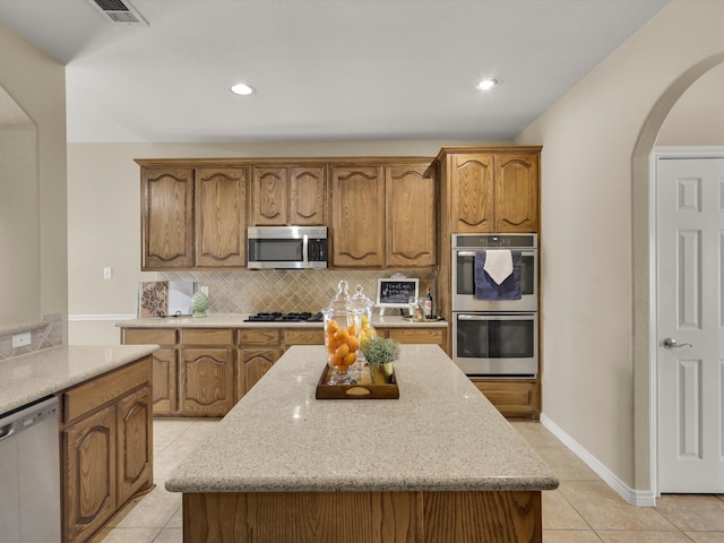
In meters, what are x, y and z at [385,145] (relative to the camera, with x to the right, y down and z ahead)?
(0.24, -1.29, 4.24)

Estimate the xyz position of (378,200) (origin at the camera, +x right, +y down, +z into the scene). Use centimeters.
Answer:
(16, -67, 394)

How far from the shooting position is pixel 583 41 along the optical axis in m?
2.38

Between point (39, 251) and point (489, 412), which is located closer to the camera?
point (489, 412)

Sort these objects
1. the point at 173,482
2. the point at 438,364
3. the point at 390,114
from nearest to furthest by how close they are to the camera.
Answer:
the point at 173,482 → the point at 438,364 → the point at 390,114

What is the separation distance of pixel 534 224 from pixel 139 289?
382cm

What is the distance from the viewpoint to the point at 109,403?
2.12 metres

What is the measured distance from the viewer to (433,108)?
132 inches

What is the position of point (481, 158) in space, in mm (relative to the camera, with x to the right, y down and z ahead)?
(1035, -976, 3586)

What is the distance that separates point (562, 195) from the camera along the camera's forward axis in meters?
3.19

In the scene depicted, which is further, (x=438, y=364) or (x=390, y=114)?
(x=390, y=114)

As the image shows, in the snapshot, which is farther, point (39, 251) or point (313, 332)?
point (313, 332)

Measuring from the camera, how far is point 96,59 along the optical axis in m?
2.53

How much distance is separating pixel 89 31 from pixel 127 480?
8.04 feet

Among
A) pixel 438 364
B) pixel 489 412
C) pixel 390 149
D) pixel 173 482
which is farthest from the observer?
pixel 390 149

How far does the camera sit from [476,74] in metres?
2.76

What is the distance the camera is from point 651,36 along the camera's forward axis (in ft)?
7.15

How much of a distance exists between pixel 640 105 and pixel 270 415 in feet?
8.06

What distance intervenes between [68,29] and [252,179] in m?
1.87

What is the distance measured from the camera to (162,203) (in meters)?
3.96

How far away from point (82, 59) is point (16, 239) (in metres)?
1.15

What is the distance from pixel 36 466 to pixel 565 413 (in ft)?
10.7

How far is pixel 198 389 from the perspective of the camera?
3699 millimetres
